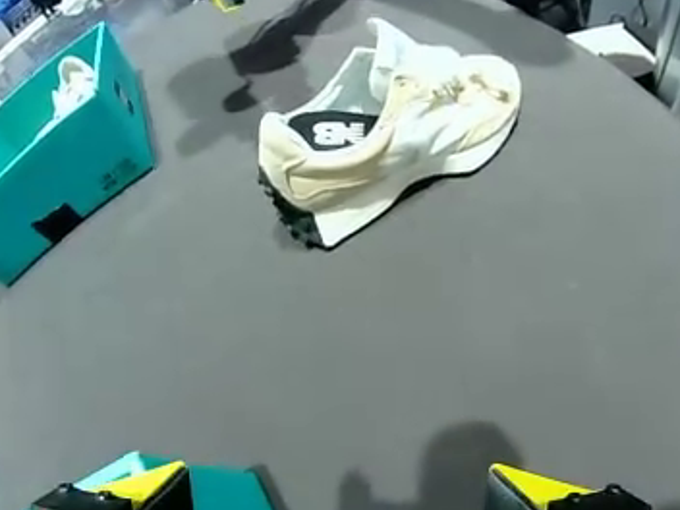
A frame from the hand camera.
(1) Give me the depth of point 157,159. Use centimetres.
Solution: 50.0 centimetres.
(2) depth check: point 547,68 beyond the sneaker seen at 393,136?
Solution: Yes.
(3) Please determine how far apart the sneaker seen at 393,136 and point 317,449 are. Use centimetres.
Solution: 24.3 centimetres.
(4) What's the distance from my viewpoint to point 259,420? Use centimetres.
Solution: 29.4 centimetres.
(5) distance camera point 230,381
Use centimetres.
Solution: 31.6 centimetres.
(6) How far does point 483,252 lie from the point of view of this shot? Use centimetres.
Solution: 33.0 centimetres.
